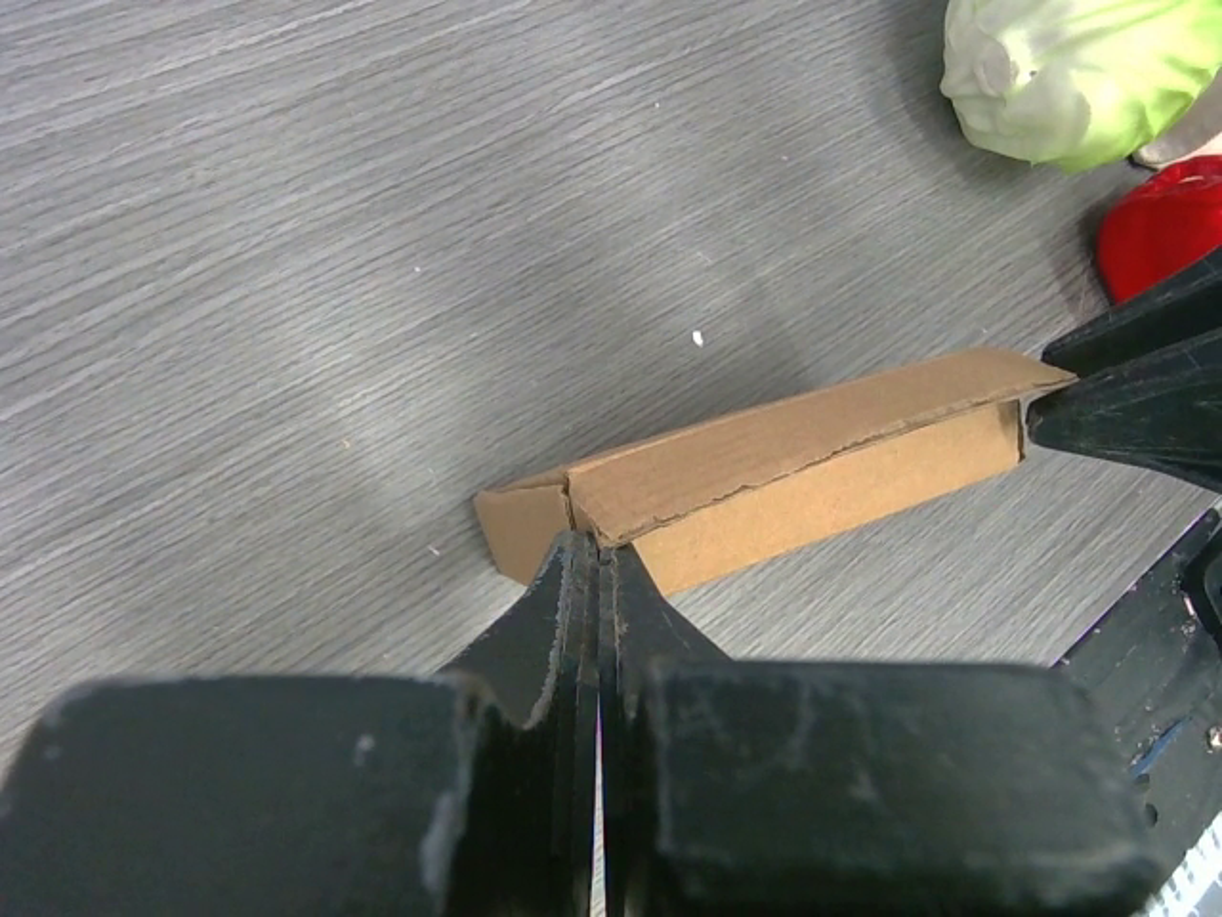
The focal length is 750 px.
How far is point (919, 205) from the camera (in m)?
0.30
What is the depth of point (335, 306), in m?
0.22
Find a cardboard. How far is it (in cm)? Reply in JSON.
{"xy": [718, 495], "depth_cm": 14.5}
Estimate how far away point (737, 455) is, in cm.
15.7
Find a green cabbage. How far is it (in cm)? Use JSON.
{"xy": [1072, 85], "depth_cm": 25.5}
